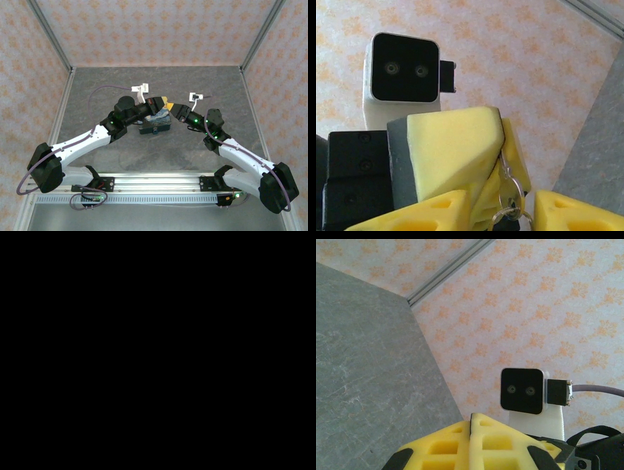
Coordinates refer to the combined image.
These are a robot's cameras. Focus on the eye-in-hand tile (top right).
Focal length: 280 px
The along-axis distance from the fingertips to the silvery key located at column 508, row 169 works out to 10 mm.
